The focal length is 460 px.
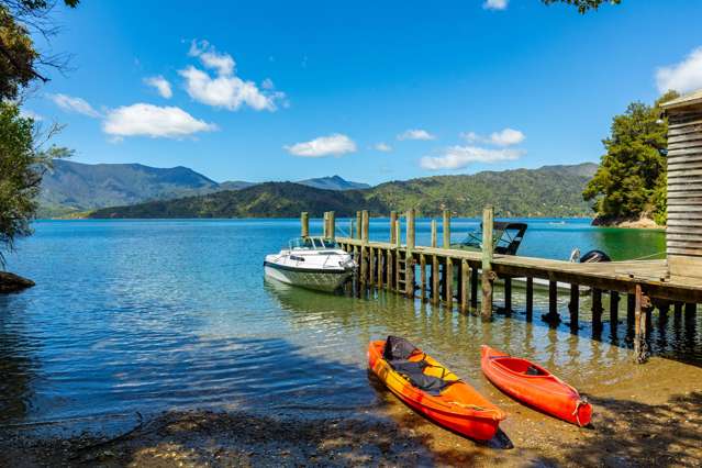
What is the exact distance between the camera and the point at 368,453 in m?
8.05

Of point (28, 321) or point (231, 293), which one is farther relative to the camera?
point (231, 293)

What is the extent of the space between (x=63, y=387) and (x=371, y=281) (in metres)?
18.1

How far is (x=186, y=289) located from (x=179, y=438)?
21150 millimetres

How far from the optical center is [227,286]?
29.7m

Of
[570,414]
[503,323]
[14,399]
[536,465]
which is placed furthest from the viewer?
[503,323]

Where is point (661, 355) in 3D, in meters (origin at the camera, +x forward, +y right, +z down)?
(13.72, 9.31, 3.64)

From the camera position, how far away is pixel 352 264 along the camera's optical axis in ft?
81.5

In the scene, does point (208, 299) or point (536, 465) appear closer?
point (536, 465)

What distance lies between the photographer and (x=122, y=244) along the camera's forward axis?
72.5 meters

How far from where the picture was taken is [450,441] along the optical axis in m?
8.45

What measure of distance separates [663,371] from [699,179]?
17.0 feet

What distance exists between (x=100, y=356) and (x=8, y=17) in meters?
10.4

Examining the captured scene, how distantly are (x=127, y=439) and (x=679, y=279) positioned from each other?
13.6 m

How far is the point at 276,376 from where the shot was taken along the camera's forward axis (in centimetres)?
1241

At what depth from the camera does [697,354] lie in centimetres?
1376

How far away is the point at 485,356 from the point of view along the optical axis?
1223cm

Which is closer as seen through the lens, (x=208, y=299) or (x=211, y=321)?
(x=211, y=321)

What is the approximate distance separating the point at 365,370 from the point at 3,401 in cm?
871

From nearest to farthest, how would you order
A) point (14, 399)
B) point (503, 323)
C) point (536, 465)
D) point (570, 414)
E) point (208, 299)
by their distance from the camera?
point (536, 465)
point (570, 414)
point (14, 399)
point (503, 323)
point (208, 299)

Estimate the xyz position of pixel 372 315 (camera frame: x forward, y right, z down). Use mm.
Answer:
(20359, 977, 3638)

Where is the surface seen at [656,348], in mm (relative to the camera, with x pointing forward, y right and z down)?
(14391, 9595, 3607)

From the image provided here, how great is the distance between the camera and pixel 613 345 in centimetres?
1508
